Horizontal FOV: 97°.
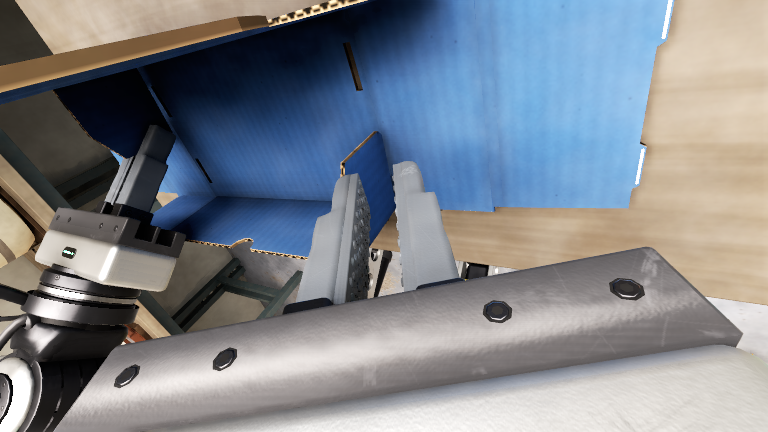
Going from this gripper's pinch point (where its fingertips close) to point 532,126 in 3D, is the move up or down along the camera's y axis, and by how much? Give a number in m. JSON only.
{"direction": "up", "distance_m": 0.035}

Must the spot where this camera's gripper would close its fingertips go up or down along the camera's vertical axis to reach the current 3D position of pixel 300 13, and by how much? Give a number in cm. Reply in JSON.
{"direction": "up", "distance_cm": 6.6}

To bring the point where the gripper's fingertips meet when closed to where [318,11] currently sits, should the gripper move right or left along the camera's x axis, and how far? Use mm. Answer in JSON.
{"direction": "left", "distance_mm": 23}

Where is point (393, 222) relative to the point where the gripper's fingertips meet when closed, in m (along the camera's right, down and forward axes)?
(0.009, 0.018, 0.125)

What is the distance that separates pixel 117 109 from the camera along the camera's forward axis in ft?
0.91

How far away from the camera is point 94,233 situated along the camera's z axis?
25.3 centimetres

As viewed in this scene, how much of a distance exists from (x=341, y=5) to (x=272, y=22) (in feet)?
0.11

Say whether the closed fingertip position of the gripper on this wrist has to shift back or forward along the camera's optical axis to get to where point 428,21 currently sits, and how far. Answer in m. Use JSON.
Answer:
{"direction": "forward", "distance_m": 0.021}

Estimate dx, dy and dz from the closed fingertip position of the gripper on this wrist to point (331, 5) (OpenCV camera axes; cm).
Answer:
(-1.8, -6.5, -2.6)

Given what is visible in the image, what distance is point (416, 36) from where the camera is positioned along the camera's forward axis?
0.18 m

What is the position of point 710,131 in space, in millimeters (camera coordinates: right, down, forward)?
(148, -38, 155)

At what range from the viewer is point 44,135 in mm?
1398

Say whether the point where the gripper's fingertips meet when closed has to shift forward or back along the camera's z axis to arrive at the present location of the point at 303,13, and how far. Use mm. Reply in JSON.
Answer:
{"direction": "back", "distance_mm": 20}

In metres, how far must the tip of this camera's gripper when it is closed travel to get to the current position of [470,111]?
0.08

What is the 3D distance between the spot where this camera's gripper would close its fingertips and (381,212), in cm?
8.5

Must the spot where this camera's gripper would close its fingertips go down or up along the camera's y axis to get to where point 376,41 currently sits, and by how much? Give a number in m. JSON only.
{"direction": "up", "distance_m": 0.085}

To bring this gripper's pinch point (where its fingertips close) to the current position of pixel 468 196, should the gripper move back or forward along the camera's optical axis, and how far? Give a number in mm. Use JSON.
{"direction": "forward", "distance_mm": 76}

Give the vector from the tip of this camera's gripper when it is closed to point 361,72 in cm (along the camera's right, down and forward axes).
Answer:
(-1.2, -7.4, 5.4)
